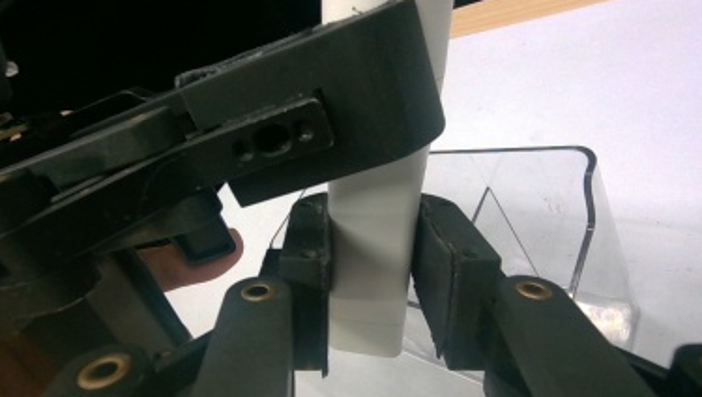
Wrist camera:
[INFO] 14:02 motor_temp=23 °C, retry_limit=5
Calculate the distance from the point at [367, 261] to the spot at [307, 351]. (Unit: mm) Format: JSON
=> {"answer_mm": 24}
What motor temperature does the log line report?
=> The log line reports a motor temperature of 23 °C.
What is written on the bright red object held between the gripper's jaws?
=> The object between the jaws is white, not red, and no writing is visible on it.
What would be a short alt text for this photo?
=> Black robot grippers holding a white object near a clear container
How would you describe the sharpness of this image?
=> Somewhat soft and low-resolution
